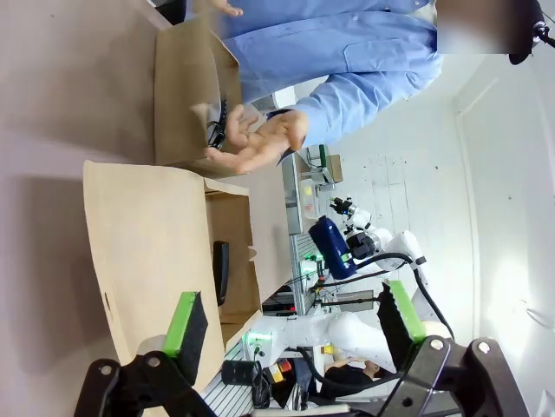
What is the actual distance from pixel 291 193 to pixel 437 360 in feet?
7.193

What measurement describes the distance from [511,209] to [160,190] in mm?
2931

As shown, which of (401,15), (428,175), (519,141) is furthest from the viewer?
(428,175)

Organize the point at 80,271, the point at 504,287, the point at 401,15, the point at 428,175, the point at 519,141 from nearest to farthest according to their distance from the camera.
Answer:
the point at 80,271
the point at 401,15
the point at 519,141
the point at 504,287
the point at 428,175

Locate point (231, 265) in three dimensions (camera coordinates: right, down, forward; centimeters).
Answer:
(-8.7, 10.0, 59.6)

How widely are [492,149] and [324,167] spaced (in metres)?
1.727

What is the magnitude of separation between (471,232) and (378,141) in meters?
1.487

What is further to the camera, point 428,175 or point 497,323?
point 428,175

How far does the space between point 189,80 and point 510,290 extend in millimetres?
3055

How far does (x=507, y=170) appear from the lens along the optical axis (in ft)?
7.391

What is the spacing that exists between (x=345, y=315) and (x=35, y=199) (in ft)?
3.085

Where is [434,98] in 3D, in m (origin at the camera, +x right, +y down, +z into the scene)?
(1.803, -1.316, 3.153)

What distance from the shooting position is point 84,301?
0.283m

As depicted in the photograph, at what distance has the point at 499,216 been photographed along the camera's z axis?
2493 millimetres

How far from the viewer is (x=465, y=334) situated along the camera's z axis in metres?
2.992

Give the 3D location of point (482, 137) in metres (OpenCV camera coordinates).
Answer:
(2.082, -0.763, 2.658)

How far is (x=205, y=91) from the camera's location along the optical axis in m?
0.424

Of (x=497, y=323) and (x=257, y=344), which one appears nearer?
(x=257, y=344)

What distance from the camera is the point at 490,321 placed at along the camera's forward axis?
2.618 meters

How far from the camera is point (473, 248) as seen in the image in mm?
3030

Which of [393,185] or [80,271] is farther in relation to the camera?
[393,185]

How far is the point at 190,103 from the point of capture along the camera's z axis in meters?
0.417

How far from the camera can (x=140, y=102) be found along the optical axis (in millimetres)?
407
